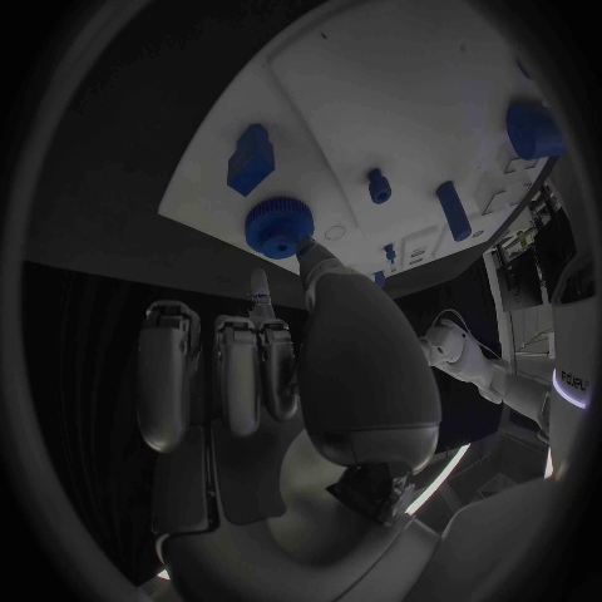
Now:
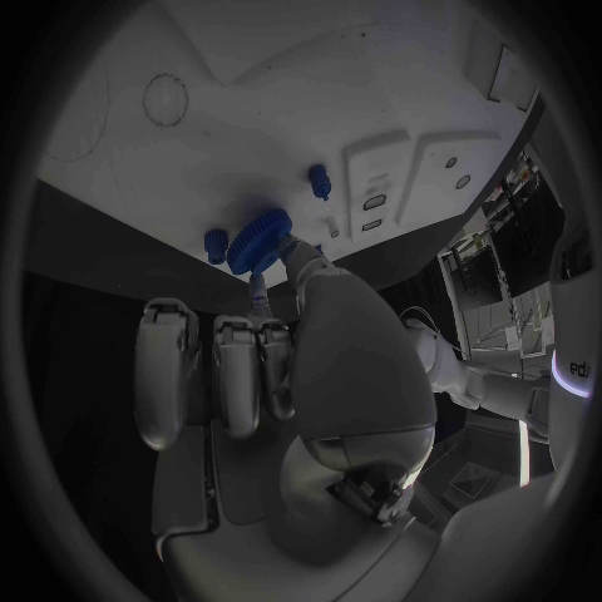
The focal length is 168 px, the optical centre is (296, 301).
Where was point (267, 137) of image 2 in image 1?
[370, 240]
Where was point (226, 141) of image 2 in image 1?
[353, 242]
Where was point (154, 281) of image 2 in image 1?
[274, 292]
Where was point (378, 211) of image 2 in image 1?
[419, 256]
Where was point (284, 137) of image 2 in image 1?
[377, 239]
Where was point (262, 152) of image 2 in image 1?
[366, 244]
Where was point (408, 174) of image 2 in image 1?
[438, 238]
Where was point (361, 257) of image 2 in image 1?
[408, 272]
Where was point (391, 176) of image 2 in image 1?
[427, 243]
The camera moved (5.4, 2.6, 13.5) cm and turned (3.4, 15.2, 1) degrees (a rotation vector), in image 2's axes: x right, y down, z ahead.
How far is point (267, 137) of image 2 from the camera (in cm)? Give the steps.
Match in image 1: (370, 240)
Lens distortion: too large to triangulate
Depth by eye ≈ 8.0 cm
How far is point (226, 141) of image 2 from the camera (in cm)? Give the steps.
Match in image 1: (353, 242)
Lens distortion: too large to triangulate
Depth by eye ≈ 7.4 cm
